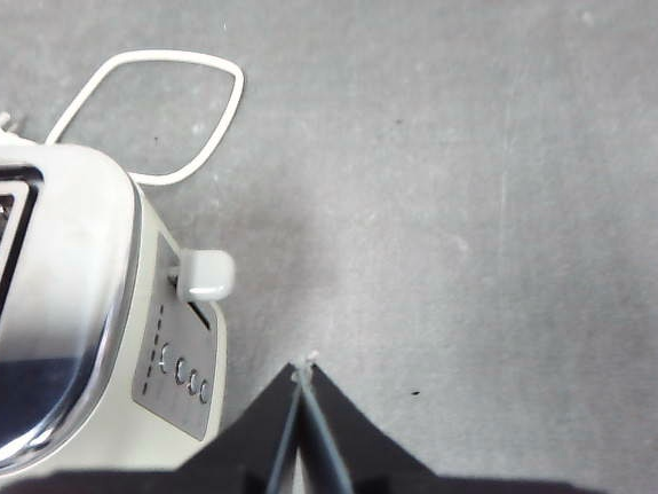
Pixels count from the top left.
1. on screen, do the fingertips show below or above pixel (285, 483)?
Above.
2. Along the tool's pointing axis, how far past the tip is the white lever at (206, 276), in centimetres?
Roughly 13 centimetres.
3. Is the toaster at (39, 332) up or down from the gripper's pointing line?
Down.
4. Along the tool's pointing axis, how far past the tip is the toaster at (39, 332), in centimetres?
Roughly 7 centimetres.
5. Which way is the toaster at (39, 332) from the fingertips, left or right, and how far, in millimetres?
Left 105 millimetres.
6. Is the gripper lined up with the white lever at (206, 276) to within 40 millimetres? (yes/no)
No.
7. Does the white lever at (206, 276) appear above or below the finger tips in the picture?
Above.
